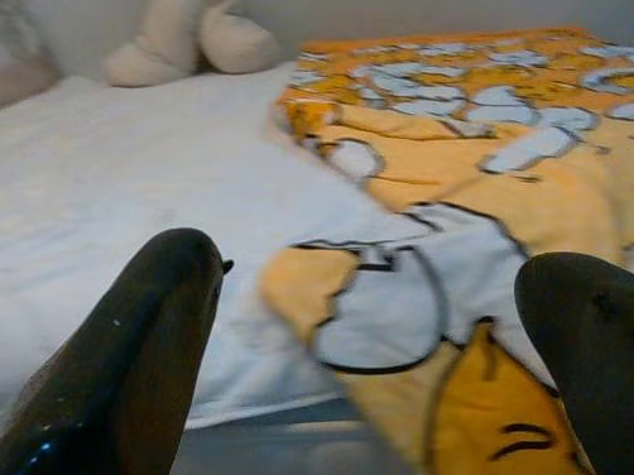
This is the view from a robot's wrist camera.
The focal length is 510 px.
Depth estimate for the spot at (528, 402), please. -> 37.9 cm
Depth estimate for the spot at (524, 135), please. -> 58.5 cm
Depth estimate for the spot at (531, 272), please. -> 9.8 cm
Depth estimate for the spot at (590, 401), please. -> 8.0 cm
